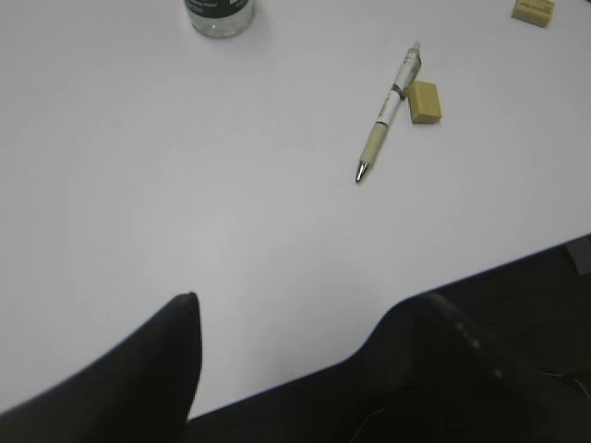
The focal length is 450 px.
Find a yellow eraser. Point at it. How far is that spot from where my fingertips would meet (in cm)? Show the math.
Where the fingertips would meet: pixel (305, 339), depth ≈ 12.0 cm
Yellow eraser: pixel (423, 97), depth ≈ 36.7 cm
Forward = object depth - fingertip depth = 36.7 - 12.0 = 24.7 cm
Right of the fingertips ≈ 10.0 cm
Down from the fingertips ≈ -12.2 cm
Straight-line distance = √(forward² + right² + down²) = √(24.7² + 10.0² + (-12.2)²) = 29.3 cm
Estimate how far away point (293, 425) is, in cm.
96.7
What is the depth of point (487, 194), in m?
0.350
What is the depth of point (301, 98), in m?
0.383
